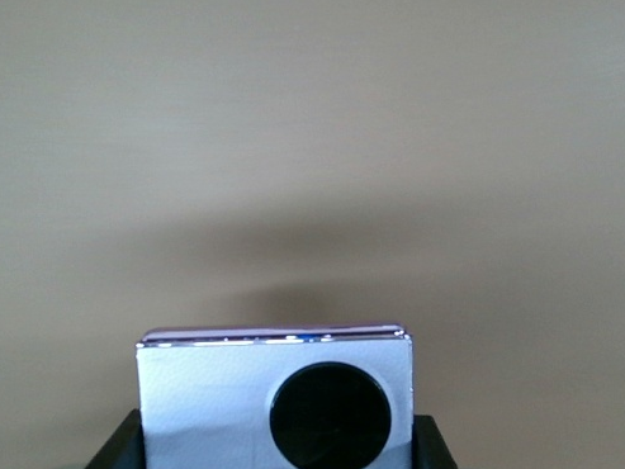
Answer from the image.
[INFO] depth to the lilac-white flip phone at pixel x=277, y=429: 0.139 m.
[INFO] dist the lilac-white flip phone at pixel x=277, y=429 to the spot at x=209, y=290: 0.124 m.
[INFO] the spot at x=484, y=193 depth: 0.262 m.
[INFO] depth of the spot at x=287, y=154: 0.248 m.
[INFO] range to the spot at x=500, y=29: 0.252 m.
